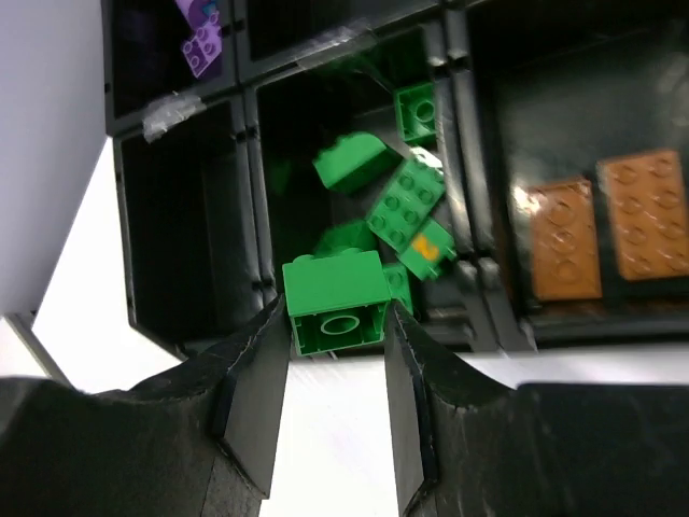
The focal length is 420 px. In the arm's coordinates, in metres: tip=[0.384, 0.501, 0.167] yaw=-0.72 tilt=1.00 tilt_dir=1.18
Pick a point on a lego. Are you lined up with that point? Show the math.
Lego: pixel (415, 189)
Where the gripper would land, going straight down: (337, 308)
Error right in the picture ≈ -0.014 m (as if seen from straight overhead; perspective puts the point's pixel right of the landing spot)
Error up in the picture ≈ 0.068 m
Picture right, in the arm's axes = (cos(yaw), sin(yaw)) = (cos(-0.72), sin(-0.72)) = (0.752, -0.659)
Picture up, in the arm's axes = (-sin(yaw), cos(yaw)) = (0.659, 0.752)
Move = error right * picture right + error up * picture up = -0.014 * (0.752, -0.659) + 0.068 * (0.659, 0.752) = (0.034, 0.060) m
Target = tip + move = (0.384, 0.501) + (0.034, 0.060) = (0.418, 0.561) m
Distance to move = sqrt(0.034^2 + 0.060^2) = 0.069 m
Lined up (within 0.02 m)? 0.069 >= 0.02, so no
